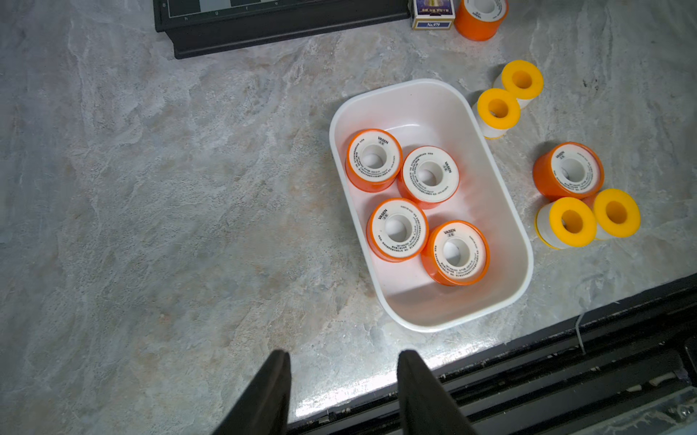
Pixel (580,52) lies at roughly 37.3 cm from the camera.
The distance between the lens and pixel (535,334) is 29.5 cm.
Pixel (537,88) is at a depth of 33.1 cm.
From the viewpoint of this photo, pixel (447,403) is 6.6 cm away.
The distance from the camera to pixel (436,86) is 28.5 cm.
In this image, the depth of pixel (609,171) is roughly 33.1 cm.
